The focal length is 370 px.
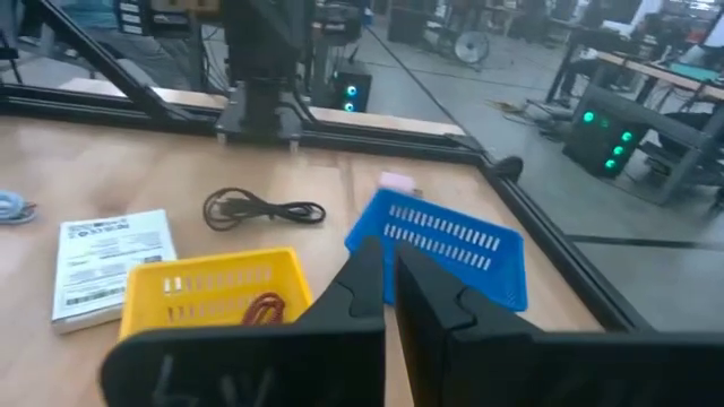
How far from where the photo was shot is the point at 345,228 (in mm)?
417

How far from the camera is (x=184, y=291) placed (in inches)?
10.36

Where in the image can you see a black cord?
[263, 209]

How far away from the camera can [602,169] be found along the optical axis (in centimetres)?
307.5

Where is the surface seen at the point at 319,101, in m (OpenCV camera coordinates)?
(-0.266, -0.665, 2.351)

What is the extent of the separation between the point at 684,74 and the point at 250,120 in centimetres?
336.5

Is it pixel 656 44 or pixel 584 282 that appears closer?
pixel 584 282

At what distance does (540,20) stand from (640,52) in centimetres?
138.4

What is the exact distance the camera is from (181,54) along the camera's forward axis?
1.848 metres

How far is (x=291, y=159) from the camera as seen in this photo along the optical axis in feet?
1.748

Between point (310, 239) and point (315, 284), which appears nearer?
point (315, 284)

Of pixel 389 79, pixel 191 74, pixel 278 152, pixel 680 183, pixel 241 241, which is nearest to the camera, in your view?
pixel 241 241

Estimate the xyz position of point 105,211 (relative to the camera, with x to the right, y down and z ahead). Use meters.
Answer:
(-0.259, 0.007, 0.370)

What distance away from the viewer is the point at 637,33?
10.602ft

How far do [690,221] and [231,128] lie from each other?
11.042 ft

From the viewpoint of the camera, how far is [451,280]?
8.0cm

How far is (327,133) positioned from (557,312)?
40.7 cm

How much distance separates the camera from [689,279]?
2034 millimetres
